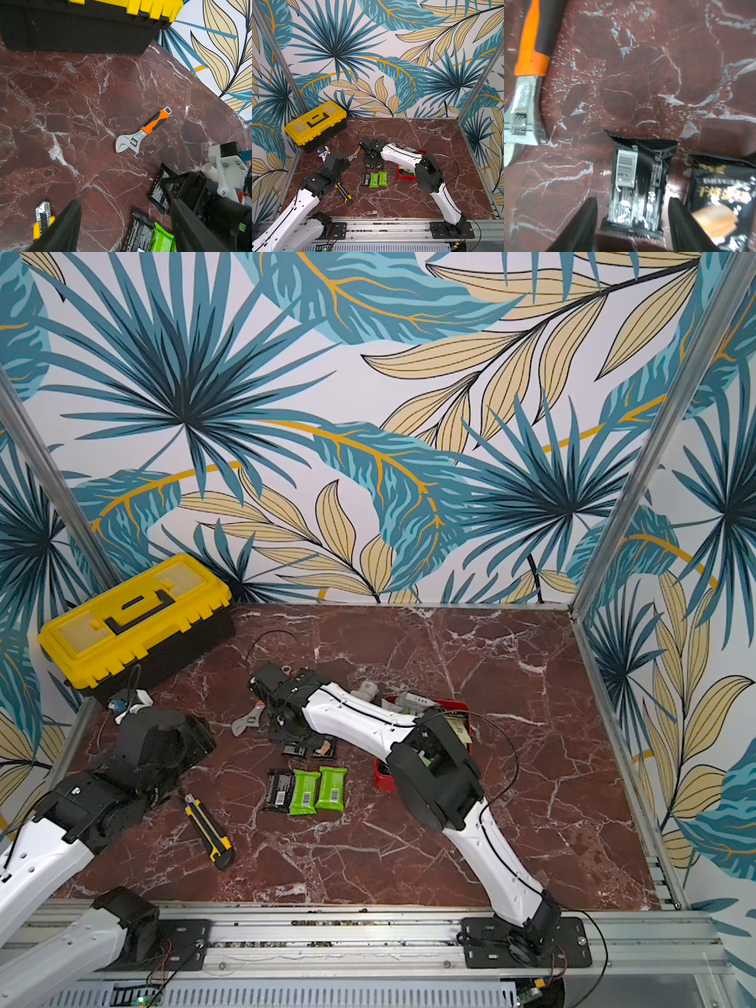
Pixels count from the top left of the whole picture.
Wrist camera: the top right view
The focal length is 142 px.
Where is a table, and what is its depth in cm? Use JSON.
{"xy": [651, 87], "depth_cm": 10.9}
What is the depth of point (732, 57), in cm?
9.5
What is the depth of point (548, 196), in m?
0.15
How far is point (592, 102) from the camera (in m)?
0.12
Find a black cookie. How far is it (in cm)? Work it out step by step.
Position in the image: (636, 185)
Edges: (628, 236), (642, 138)
Size in pixels = √((642 - 628)² + (236 - 138)²) = 99 px
Real size ≈ 7.9 cm
Depth = focal length · real size / size in pixels = 142 · 7.9 / 99 = 11.3 cm
